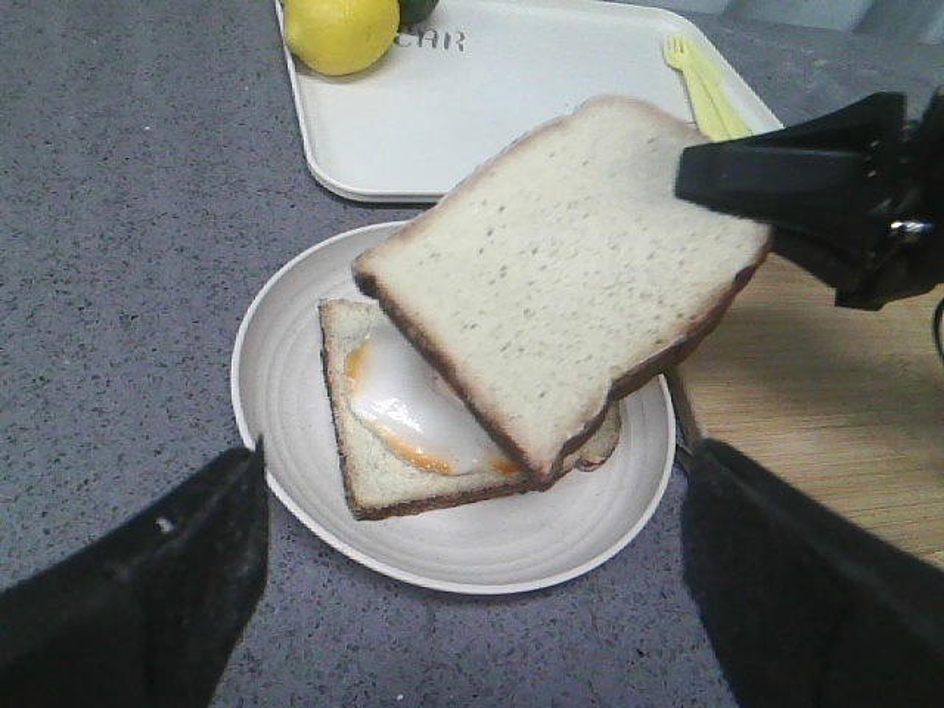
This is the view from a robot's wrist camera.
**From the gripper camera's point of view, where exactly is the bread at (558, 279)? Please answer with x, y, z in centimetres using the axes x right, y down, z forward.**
(3.3, -1.6, 27.8)

